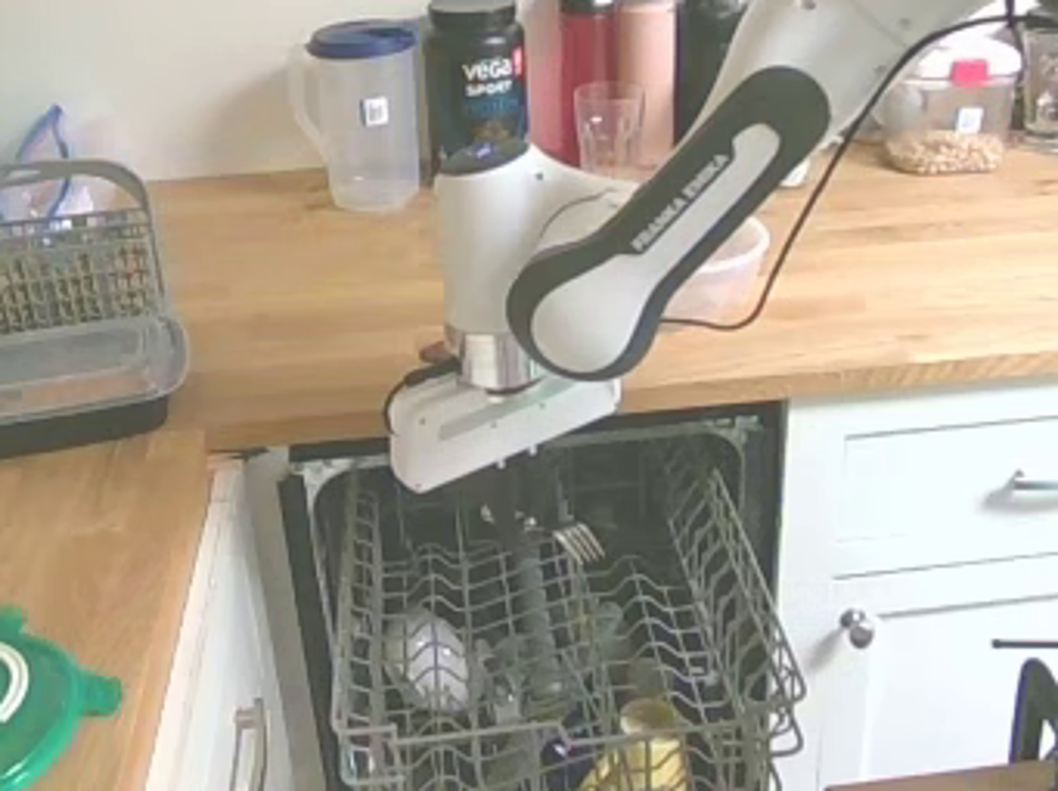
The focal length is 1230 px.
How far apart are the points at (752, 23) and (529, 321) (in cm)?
24.0
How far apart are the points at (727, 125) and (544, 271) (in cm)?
15.2
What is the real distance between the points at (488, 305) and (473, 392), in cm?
7.8
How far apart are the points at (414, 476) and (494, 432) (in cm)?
7.4
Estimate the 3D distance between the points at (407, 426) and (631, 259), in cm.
24.9
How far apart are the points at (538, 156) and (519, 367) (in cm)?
16.2
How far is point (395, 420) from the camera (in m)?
0.933
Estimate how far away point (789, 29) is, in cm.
75.6
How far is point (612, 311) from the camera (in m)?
0.791
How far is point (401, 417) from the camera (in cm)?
93.5
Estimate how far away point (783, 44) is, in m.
0.754
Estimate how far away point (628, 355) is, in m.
0.805
